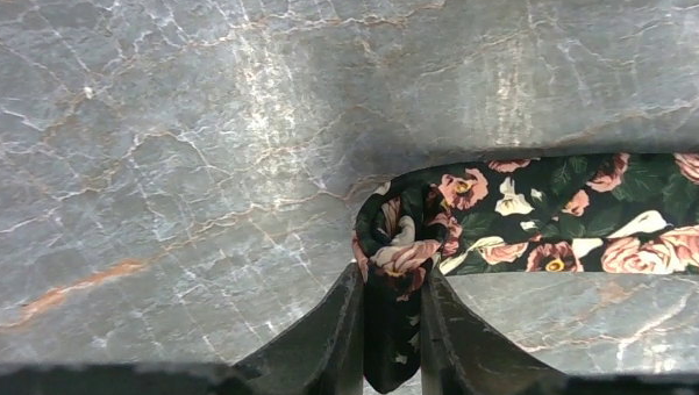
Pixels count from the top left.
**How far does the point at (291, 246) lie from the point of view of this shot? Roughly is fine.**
That's 19 centimeters.

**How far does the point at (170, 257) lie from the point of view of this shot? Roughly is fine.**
That's 19 centimeters.

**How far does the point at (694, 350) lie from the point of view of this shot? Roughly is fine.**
That's 20 centimeters.

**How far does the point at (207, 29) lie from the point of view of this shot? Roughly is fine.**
That's 16 centimeters.

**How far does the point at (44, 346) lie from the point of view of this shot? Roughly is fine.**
That's 21 centimeters.

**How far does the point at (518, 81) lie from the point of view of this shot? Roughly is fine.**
That's 17 centimeters.

